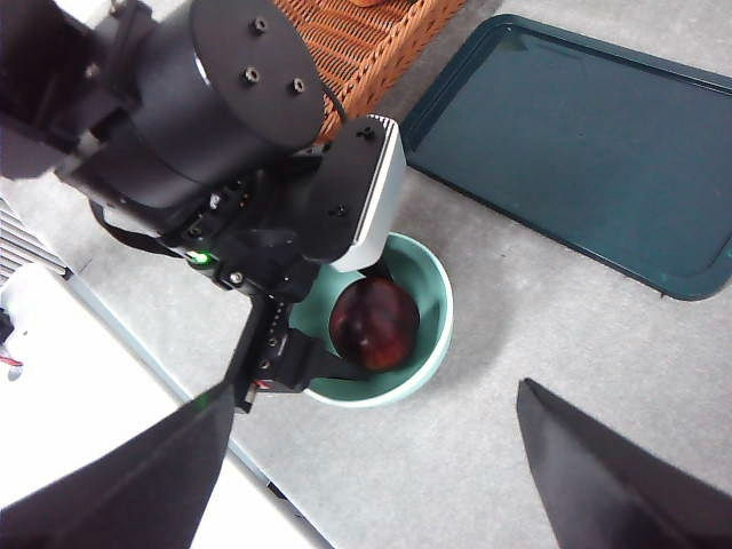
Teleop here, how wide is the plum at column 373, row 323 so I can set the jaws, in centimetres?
It measures about 5.7 cm.
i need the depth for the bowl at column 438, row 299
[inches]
Roughly 12.9 in.
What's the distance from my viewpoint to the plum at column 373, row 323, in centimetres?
The depth is 31.2 cm.
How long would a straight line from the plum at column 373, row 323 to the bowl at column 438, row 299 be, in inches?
I get 1.8 in.
